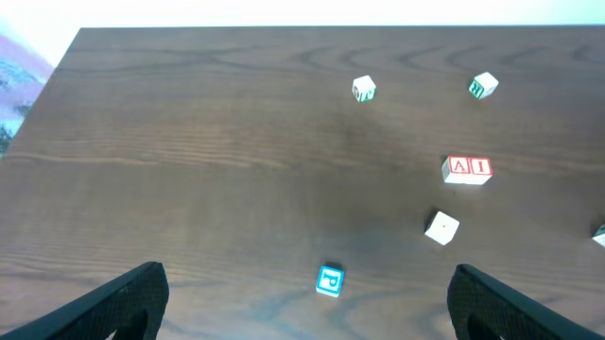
For the white block at (x=465, y=170), the stationary target, which direction must the cube at (x=364, y=86) be moved horizontally in the image?
right

Where is the cube at (x=364, y=86) vertically in the frame compared to the white block at (x=465, y=170), up or down?
up

From what you can see, is the white block at (x=465, y=170) too wide to fit between fingers opened to 6.2 cm?
no

